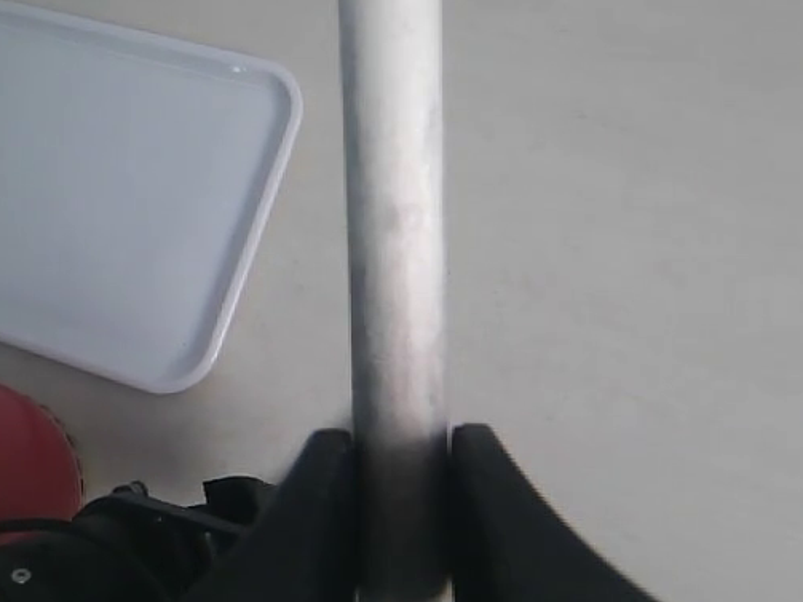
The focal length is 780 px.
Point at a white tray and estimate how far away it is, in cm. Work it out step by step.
Position in the image: (80, 171)
Edges: (16, 343), (124, 29)
Size in pixels = sqrt((124 - 16)^2 + (343 - 29)^2) = 332 px
Physical size ≈ 19.7 cm
Depth = focal length * physical size / size in pixels = 780 * 19.7 / 332 = 46.3 cm
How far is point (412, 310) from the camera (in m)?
0.10
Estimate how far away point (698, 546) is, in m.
0.36
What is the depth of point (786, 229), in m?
0.38
